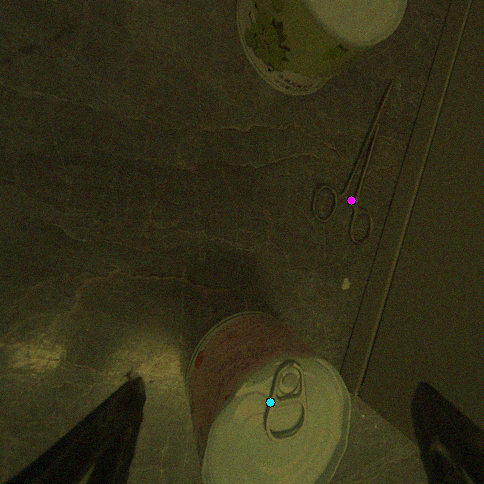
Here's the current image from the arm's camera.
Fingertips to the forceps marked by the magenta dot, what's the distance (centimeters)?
15.0
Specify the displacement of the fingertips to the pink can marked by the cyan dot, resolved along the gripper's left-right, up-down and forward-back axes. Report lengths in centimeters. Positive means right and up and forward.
-0.2, -2.5, 1.4
